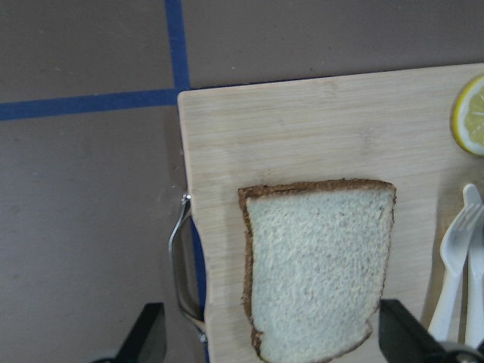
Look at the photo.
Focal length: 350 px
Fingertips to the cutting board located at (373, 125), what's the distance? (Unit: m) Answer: ~0.149 m
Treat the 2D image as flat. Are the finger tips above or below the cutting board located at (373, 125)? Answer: below
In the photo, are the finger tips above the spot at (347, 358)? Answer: yes
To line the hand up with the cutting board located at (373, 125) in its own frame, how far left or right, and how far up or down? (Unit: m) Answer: right by 0.078 m; up by 0.087 m
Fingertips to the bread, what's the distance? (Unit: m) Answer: ~0.090 m
